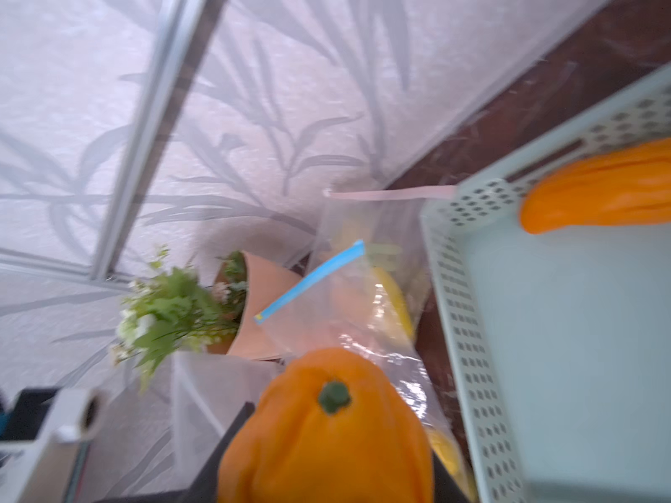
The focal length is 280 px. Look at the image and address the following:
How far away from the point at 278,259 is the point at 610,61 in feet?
2.174

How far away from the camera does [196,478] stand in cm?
7.2

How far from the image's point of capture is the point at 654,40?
31.1 centimetres

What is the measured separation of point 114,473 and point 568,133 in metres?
0.904

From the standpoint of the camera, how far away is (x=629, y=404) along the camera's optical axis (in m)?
0.257

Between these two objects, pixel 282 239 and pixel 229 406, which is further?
pixel 282 239

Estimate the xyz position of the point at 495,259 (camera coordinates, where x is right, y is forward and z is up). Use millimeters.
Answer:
(198, 366, -10)

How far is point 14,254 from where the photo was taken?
568mm

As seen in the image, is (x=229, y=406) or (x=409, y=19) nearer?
(x=229, y=406)

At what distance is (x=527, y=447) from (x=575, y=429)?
0.048 meters

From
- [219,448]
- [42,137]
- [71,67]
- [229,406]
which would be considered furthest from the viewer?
[42,137]

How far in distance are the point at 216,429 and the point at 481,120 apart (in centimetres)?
48.9

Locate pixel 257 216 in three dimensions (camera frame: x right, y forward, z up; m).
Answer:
(-0.174, 0.612, 0.071)

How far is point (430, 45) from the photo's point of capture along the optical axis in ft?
1.298

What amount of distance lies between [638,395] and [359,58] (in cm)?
45.0

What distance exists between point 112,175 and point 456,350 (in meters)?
0.581

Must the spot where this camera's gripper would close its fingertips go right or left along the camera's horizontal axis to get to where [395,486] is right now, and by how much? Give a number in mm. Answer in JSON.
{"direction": "right", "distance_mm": 18}

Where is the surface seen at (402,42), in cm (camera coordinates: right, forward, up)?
(8.9, 38.8, 26.3)

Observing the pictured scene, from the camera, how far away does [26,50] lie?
1.043 feet

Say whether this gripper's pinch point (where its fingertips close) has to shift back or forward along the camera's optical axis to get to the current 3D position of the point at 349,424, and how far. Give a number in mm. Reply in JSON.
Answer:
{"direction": "back", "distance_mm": 25}

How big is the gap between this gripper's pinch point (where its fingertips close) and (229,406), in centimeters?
15.4

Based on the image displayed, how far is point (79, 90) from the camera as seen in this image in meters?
0.360

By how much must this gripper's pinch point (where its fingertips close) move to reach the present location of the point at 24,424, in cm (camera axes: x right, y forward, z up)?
(-19.5, 7.4, -5.3)

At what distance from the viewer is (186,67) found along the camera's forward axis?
14.21 inches

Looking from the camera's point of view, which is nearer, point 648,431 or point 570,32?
point 648,431

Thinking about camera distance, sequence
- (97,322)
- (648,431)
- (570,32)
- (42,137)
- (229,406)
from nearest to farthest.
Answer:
(229,406)
(648,431)
(570,32)
(42,137)
(97,322)

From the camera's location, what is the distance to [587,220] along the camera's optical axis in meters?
0.281
